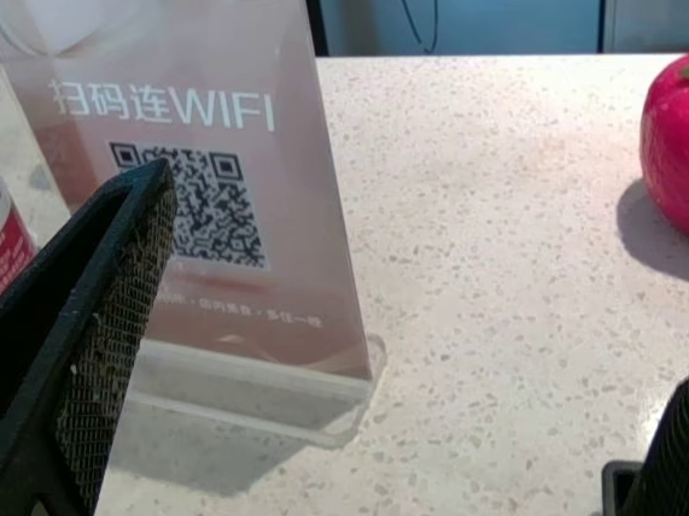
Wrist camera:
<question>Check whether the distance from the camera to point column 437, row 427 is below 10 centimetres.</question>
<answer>No.</answer>
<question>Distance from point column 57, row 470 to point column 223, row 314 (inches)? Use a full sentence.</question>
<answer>The direct distance between point column 223, row 314 and point column 57, row 470 works out to 7.4 inches.</answer>
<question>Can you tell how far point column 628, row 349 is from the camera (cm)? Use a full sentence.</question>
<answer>From where the picture was taken, point column 628, row 349 is about 27.4 centimetres away.</answer>
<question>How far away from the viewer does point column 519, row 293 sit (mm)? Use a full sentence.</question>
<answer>In this image, the depth of point column 519, row 293 is roughly 302 millimetres.</answer>
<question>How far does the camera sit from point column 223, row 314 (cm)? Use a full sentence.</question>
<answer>The camera is separated from point column 223, row 314 by 27.7 centimetres.</answer>
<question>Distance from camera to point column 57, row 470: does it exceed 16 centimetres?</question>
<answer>No.</answer>
